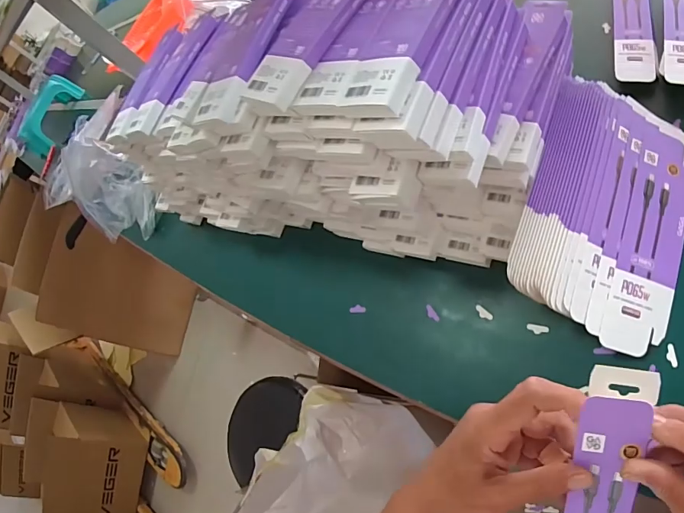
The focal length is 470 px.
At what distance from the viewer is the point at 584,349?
38.8cm

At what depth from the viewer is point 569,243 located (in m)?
0.38

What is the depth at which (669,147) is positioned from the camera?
1.271ft

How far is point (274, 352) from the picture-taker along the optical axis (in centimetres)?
162.7

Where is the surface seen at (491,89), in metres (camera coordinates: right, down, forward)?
(0.118, -0.146, 0.371)

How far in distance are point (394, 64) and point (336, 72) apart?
2.15 inches

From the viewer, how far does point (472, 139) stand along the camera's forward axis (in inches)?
14.08

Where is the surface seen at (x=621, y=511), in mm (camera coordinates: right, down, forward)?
(187, 184, 252)

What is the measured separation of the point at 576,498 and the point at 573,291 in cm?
18.2

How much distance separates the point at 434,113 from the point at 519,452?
0.884 feet

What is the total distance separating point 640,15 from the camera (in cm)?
46.4

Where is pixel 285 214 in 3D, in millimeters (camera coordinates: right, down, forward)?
(-77, -56, 619)

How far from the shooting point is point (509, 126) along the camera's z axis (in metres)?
0.38

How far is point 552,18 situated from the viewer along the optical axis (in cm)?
38.9

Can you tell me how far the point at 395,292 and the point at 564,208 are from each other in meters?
0.21

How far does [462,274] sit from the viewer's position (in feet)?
1.57
